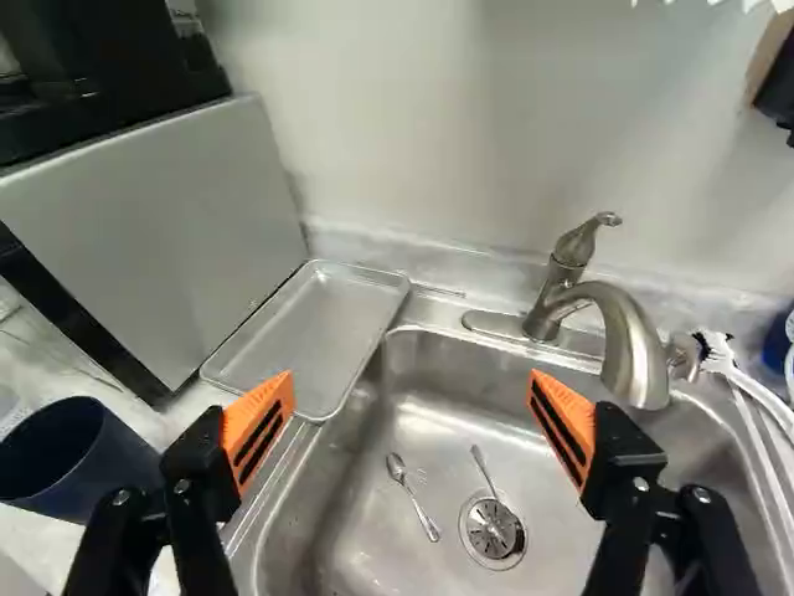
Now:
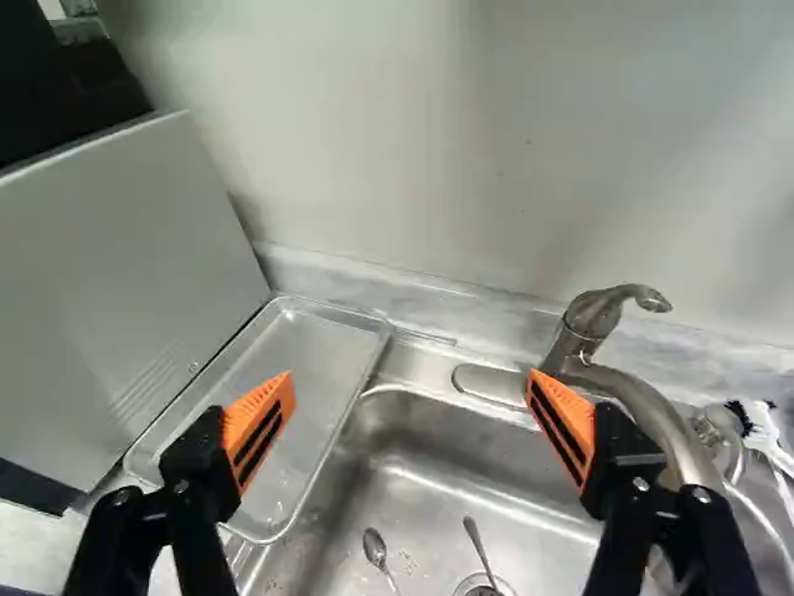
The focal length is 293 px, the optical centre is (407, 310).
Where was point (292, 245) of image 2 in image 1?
[330, 214]
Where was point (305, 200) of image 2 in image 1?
[341, 173]
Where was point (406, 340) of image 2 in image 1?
[423, 293]
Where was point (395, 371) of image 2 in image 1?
[413, 315]
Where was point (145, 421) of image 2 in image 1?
[214, 344]
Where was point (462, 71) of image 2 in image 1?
[473, 63]
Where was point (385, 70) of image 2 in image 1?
[414, 63]
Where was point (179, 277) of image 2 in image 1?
[247, 226]
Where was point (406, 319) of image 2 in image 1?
[423, 276]
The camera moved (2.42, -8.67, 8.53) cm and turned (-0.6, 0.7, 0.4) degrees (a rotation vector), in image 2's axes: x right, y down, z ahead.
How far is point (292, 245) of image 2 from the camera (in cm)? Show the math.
Match in image 1: (330, 214)
Lens distortion: small
With the camera's turn undone = (330, 214) rotated by (0.6, -0.7, -0.4) degrees = (325, 211)
Parallax in y = 211 - 245 = -34 px
Pixels from centre = 211 - 310 = -99 px
Depth = (focal length * move down - pixels from centre * move ahead) / parallax = (293 * (-8.67) - (-99) * 8.53) / (-34) = (-2540.31 - (-844.47)) / (-34) = -1695.84 / (-34) = 49.9 cm
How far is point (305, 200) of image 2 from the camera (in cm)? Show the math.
Match in image 1: (341, 173)
Lens distortion: small
With the camera's turn undone = (341, 173) rotated by (0.6, -0.7, -0.4) degrees = (336, 169)
Parallax in x = 336 - 305 = 31 px
Pixels from centre = 336 - 407 = -71 px
Depth = (focal length * move right - pixels from centre * move ahead) / parallax = (293 * 2.42 - (-71) * 8.53) / 31 = (709.06 - (-605.63)) / 31 = 1314.69 / 31 = 42.4 cm
